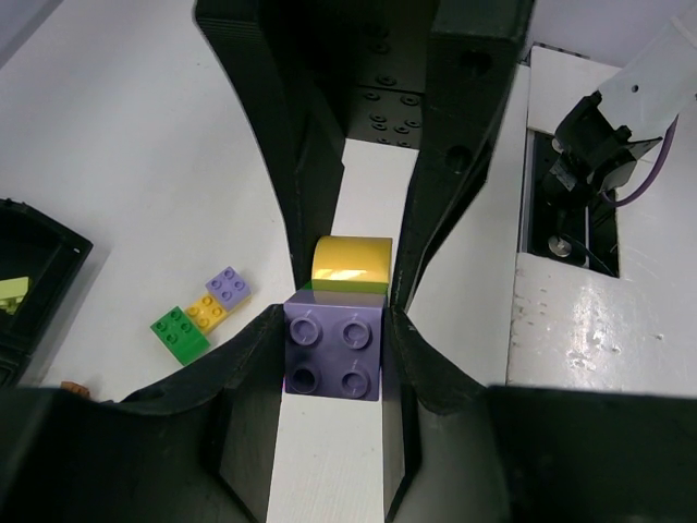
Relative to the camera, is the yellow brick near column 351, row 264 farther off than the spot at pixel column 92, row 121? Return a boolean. false
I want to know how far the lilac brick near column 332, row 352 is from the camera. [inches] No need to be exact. 5 inches
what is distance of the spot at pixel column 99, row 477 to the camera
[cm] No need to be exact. 4 centimetres
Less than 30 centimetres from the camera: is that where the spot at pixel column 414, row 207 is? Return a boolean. true
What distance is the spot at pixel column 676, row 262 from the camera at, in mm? 525 millimetres
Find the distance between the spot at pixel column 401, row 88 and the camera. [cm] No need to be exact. 15 centimetres
